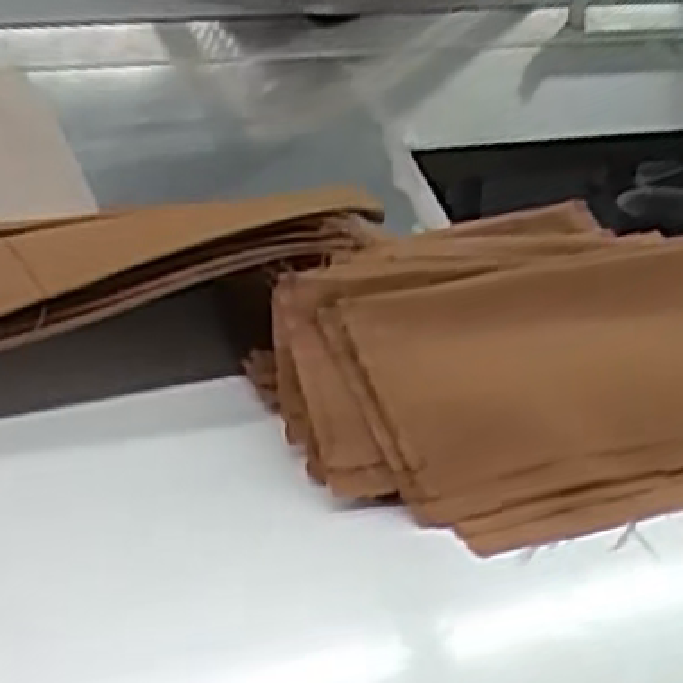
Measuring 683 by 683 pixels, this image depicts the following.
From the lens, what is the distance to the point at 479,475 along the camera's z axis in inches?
18.65

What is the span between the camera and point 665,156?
3.527ft

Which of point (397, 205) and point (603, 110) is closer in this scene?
point (397, 205)

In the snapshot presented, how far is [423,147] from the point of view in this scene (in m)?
0.995

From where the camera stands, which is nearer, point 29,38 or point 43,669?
point 43,669

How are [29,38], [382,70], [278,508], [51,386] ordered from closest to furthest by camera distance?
[278,508]
[51,386]
[29,38]
[382,70]

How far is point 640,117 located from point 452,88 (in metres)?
0.201

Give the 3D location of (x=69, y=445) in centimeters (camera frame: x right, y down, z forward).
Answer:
(-11.6, 4.4, 50.3)

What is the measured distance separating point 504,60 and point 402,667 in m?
0.722

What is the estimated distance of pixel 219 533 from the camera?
0.488 meters

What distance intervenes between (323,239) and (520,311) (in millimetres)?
101

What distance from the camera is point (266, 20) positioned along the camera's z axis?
1.048 meters

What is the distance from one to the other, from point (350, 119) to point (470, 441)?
2.063ft

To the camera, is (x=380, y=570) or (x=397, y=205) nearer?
(x=380, y=570)

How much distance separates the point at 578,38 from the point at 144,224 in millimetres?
685

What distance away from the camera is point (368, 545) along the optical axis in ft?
1.561

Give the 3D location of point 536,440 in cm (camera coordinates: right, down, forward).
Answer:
(7.8, 4.0, 48.4)

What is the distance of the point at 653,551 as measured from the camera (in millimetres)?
477

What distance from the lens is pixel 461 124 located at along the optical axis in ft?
3.539

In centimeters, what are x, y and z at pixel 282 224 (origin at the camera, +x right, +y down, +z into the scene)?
(-2.8, -5.5, 56.1)

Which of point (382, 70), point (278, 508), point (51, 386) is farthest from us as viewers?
point (382, 70)

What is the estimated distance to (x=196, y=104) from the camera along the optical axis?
947 millimetres

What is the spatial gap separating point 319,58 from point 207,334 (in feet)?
1.723
